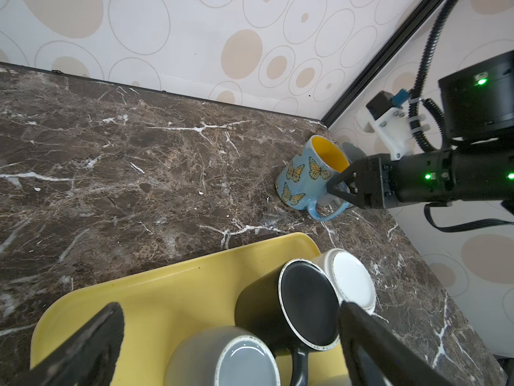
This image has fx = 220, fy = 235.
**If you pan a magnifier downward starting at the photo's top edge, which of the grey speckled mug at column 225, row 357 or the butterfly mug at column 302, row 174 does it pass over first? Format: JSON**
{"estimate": "the butterfly mug"}

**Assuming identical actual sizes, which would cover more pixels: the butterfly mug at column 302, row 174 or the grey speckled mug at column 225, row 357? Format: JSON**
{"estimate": "the grey speckled mug"}

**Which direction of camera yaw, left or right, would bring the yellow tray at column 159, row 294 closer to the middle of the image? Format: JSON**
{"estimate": "left"}

